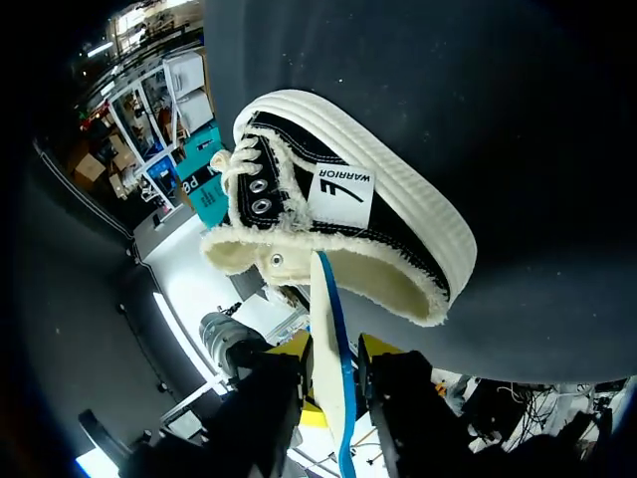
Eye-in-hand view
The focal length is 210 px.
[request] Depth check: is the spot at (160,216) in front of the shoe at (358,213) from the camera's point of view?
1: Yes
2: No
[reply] 2: No
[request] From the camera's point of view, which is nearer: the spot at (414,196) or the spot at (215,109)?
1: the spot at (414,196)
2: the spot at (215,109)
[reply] 1: the spot at (414,196)
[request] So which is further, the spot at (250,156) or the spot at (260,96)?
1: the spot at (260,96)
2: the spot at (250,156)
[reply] 1: the spot at (260,96)
